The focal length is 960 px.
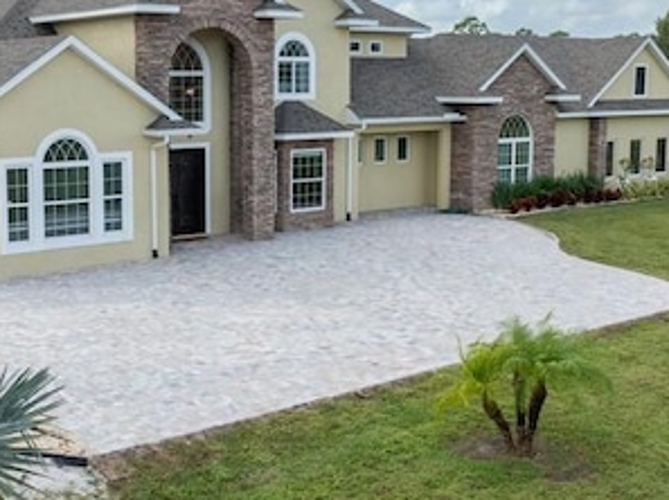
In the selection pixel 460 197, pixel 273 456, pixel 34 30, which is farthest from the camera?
pixel 460 197

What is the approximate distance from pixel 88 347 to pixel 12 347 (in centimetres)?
110

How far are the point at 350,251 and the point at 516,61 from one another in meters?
10.7

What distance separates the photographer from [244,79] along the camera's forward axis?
22794 millimetres

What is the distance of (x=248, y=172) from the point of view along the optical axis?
23.1 m

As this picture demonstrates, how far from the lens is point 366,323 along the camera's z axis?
1564 cm

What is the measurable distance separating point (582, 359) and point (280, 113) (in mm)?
15582

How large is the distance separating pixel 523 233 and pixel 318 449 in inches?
642

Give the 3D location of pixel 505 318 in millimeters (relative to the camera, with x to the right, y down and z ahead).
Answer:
(2741, 1103, 16123)

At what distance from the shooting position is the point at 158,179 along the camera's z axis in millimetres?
20578

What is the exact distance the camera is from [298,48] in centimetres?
2516

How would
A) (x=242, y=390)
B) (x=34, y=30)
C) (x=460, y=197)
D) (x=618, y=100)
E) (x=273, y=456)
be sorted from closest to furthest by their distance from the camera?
(x=273, y=456)
(x=242, y=390)
(x=34, y=30)
(x=460, y=197)
(x=618, y=100)

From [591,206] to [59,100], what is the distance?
62.8 feet

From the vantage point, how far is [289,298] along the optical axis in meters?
17.2

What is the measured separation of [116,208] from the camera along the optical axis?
19.9 m

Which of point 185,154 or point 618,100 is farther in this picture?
point 618,100

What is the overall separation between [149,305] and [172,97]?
7550 mm

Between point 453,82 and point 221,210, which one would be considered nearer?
point 221,210

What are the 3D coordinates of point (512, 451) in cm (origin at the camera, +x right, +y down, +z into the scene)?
(183, 210, 1043)

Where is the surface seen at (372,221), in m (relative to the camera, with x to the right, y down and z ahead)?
(1.02, -0.79, 26.82)

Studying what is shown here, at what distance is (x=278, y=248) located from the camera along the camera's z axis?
72.8 ft

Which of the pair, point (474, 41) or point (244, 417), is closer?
point (244, 417)

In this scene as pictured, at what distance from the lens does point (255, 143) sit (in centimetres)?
2294
